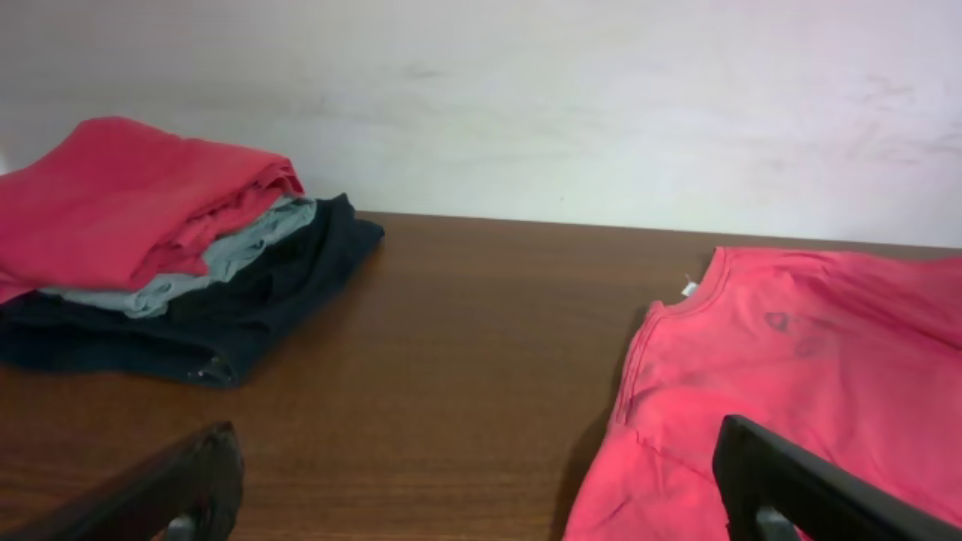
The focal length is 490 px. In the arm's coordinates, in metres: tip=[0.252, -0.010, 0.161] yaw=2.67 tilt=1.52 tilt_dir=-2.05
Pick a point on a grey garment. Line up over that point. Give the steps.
Grey garment: pixel (226, 259)
Spot straight below the gripper: below the image
Error right in the image ~ -0.198 m
Error up in the image ~ 0.281 m
Image right, in the arm's axes = (cos(yaw), sin(yaw)) = (cos(2.67), sin(2.67)) = (-0.891, 0.454)
Image up, in the arm's axes = (-sin(yaw), cos(yaw)) = (-0.454, -0.891)
Move = error right * image right + error up * image up = -0.198 * (-0.891, 0.454) + 0.281 * (-0.454, -0.891) = (0.049, -0.340) m
Goal = tip + move = (0.252, -0.010) + (0.049, -0.340) = (0.301, -0.350) m
Length of the move = sqrt(0.049**2 + (-0.340)**2) = 0.344 m
Already lined up (within 0.02 m)? 0.344 >= 0.02, so no
